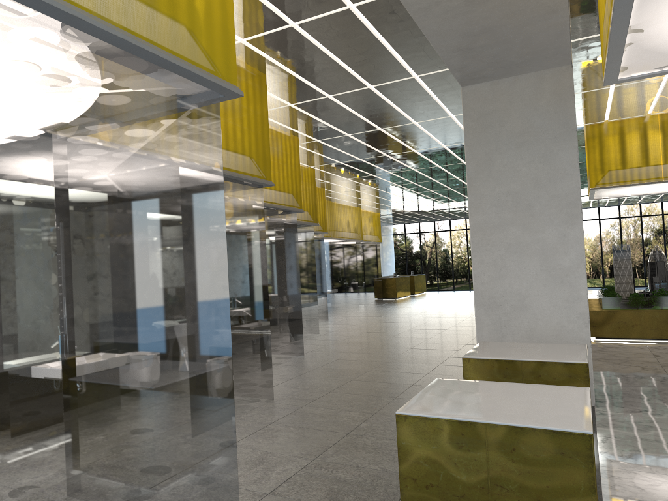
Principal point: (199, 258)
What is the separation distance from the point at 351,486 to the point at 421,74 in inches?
313

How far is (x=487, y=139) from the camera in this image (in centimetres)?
945

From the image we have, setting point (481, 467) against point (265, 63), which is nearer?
point (481, 467)

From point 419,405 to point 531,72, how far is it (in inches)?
282

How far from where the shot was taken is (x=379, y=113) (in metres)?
13.1

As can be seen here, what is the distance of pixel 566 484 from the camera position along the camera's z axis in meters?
3.78

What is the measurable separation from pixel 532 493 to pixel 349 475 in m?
2.53

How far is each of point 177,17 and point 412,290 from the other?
4164cm

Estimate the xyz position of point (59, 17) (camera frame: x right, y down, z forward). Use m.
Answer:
(-0.81, -1.42, 3.28)

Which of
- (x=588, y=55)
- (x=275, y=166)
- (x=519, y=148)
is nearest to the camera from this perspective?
(x=519, y=148)

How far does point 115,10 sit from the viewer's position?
11.8 ft

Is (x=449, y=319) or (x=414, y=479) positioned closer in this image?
(x=414, y=479)

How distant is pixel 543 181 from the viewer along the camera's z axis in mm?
8999

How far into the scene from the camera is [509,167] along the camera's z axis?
30.4ft

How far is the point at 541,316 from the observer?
9027mm

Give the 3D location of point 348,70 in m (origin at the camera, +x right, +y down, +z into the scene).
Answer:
(2.74, -3.44, 10.17)

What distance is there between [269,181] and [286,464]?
5156mm

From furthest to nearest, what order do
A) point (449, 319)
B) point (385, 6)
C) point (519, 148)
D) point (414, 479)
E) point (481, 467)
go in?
point (449, 319), point (519, 148), point (385, 6), point (414, 479), point (481, 467)

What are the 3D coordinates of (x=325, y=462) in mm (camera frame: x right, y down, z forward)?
(1500, 2432, 6642)

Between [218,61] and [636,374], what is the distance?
1107 centimetres

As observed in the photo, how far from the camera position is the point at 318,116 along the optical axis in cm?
1310

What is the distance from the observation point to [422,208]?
35710 millimetres

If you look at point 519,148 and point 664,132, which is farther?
point 664,132
